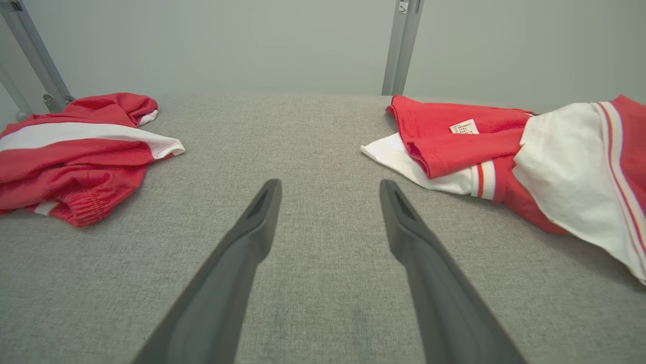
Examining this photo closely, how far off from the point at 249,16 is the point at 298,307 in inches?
25.18

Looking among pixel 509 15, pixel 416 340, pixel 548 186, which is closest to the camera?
pixel 416 340

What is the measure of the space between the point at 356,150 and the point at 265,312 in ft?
0.57

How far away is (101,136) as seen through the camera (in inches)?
8.57

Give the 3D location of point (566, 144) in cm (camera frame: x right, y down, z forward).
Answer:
(18.6, -2.3, 18.3)

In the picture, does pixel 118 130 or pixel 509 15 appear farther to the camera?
pixel 509 15

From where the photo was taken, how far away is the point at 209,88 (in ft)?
2.23

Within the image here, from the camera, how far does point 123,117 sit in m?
0.28

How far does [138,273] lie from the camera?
0.531 feet

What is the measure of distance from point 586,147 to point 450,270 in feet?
0.66

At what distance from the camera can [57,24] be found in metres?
0.54

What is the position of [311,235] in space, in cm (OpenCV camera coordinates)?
(-0.9, 4.5, 18.6)

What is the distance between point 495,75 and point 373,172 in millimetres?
707

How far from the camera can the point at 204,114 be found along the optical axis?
32.8cm

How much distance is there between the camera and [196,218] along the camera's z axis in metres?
0.20

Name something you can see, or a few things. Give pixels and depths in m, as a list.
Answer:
- garment [504,146]: 0.213 m

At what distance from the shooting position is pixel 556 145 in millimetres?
187

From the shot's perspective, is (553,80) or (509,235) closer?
(509,235)
